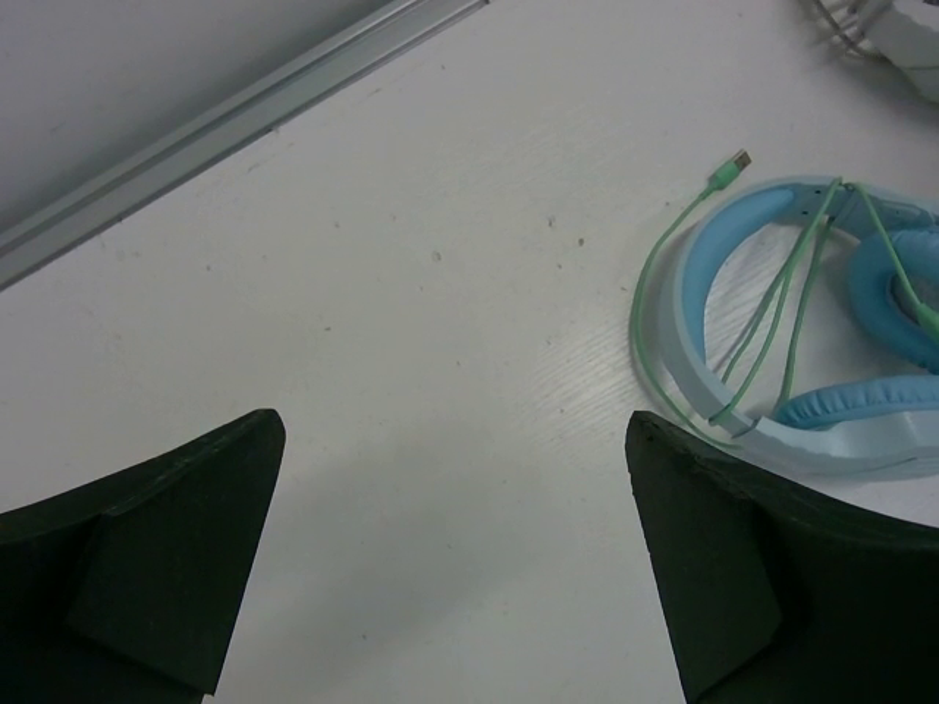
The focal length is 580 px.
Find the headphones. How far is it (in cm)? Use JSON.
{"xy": [875, 424], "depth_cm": 31.5}
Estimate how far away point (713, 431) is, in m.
0.400
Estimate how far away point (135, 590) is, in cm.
8.7
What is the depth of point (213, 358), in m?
0.433
